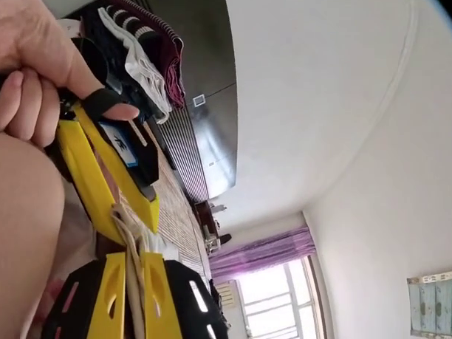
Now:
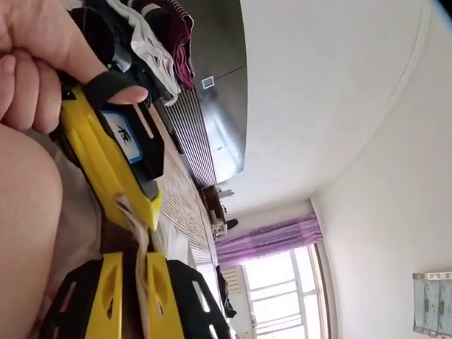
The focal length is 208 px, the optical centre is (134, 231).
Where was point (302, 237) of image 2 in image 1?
[295, 250]
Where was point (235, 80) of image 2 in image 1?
[226, 98]
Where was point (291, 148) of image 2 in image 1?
[281, 162]
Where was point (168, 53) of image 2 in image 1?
[159, 74]
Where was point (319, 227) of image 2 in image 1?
[312, 239]
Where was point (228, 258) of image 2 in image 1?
[222, 273]
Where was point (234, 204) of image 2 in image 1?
[227, 219]
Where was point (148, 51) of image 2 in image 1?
[140, 72]
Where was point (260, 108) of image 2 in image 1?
[250, 124]
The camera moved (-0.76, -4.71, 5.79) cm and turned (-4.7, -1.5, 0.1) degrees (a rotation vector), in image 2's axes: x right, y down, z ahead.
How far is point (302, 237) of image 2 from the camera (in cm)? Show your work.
Match in image 1: (295, 250)
Lens distortion: too large to triangulate
Estimated depth ≈ 555.9 cm
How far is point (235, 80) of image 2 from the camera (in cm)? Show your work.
Match in image 1: (226, 98)
Lens distortion: too large to triangulate
Estimated depth ≈ 189.2 cm
